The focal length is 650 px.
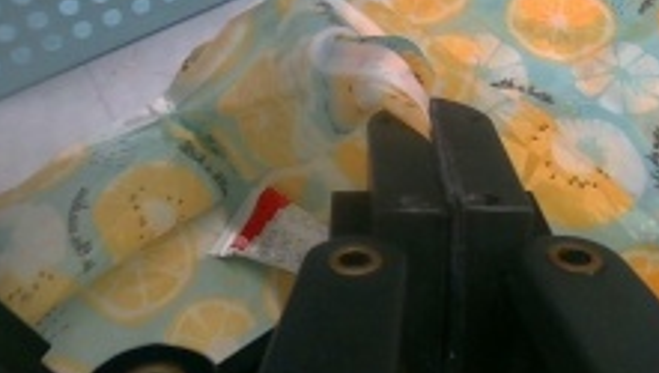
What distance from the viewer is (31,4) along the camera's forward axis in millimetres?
283

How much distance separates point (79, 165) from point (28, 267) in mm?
40

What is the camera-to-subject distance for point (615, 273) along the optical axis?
0.069 m

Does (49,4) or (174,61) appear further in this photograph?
(174,61)

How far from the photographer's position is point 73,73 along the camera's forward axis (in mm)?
326

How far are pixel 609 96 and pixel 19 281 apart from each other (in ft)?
0.818

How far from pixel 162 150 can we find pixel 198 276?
5.1cm

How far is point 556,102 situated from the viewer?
0.282 metres

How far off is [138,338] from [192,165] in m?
0.067

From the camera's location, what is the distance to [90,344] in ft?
0.823

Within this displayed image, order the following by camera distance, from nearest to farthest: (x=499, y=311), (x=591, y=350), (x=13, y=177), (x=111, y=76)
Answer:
(x=591, y=350) → (x=499, y=311) → (x=13, y=177) → (x=111, y=76)

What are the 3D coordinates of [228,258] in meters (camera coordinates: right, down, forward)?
(-0.040, 0.028, 0.264)

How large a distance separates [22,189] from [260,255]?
94 millimetres

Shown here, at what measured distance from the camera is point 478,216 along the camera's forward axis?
3.09 inches

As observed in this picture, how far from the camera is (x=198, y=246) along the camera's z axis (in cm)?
26.7

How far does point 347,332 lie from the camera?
62 millimetres

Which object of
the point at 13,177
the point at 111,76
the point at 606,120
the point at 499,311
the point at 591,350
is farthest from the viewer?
the point at 111,76

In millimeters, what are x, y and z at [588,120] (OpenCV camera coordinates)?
(113, -29, 275)

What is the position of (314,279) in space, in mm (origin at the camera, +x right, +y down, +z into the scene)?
(-1, 10, 70)

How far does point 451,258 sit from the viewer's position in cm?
8.1

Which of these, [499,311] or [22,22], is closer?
[499,311]

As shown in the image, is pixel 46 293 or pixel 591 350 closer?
pixel 591 350

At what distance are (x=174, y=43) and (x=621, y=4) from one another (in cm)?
22.6
